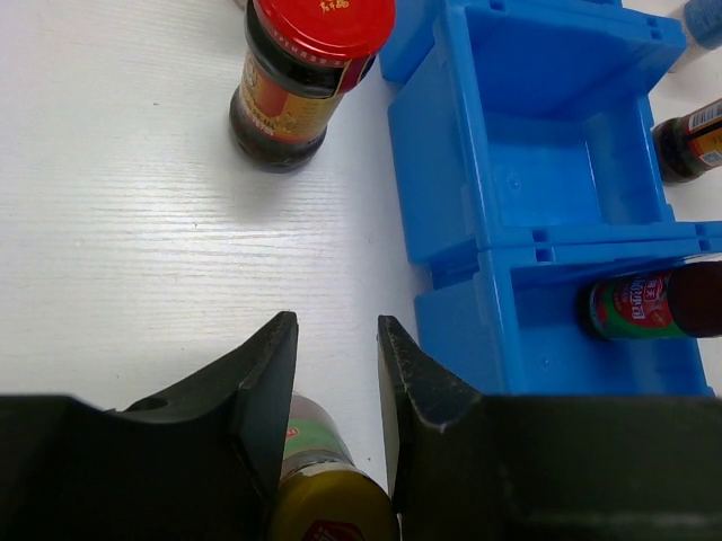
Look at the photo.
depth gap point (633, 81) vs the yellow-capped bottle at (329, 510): 0.26 metres
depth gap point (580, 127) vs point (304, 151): 0.13 metres
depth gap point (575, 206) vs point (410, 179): 0.08 metres
